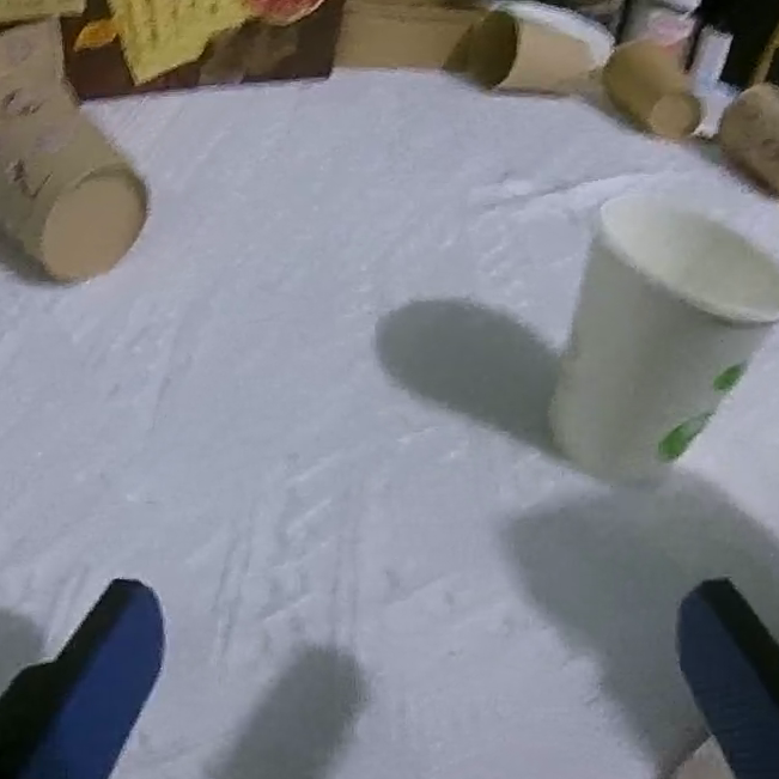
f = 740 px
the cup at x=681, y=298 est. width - 5.9cm
